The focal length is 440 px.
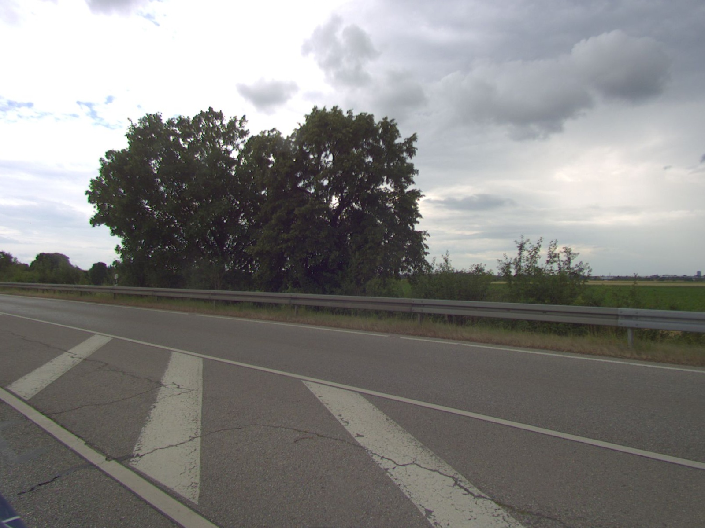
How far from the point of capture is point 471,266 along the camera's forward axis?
46.5 ft

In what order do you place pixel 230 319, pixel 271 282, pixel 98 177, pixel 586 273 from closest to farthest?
pixel 586 273 → pixel 230 319 → pixel 271 282 → pixel 98 177

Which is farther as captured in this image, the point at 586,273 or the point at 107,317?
the point at 107,317

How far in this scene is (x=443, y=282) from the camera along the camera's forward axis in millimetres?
12544

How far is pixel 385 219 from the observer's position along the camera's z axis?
704 inches

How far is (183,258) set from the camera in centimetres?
2150

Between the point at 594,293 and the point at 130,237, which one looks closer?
the point at 594,293

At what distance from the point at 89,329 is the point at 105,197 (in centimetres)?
1381

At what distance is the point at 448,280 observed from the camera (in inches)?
526

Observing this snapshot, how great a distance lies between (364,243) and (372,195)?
2.27m

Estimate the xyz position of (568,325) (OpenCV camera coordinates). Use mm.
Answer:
(4831, 1344, 10204)

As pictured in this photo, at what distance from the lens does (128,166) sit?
20.6 meters

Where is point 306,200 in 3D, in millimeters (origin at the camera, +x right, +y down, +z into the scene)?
(-1920, -2598, 18310)

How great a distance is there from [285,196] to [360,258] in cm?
605

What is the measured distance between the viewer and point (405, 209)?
18192 mm

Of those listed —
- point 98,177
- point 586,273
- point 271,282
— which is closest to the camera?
point 586,273

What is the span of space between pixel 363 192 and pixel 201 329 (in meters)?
9.12

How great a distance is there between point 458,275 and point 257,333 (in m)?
6.01

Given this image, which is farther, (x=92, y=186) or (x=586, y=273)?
(x=92, y=186)

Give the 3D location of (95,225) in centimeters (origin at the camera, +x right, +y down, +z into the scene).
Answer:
(-1371, -201, 2260)

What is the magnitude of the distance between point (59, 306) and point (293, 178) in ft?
37.1

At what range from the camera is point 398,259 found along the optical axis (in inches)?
672

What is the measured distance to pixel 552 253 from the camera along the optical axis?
10.8 meters
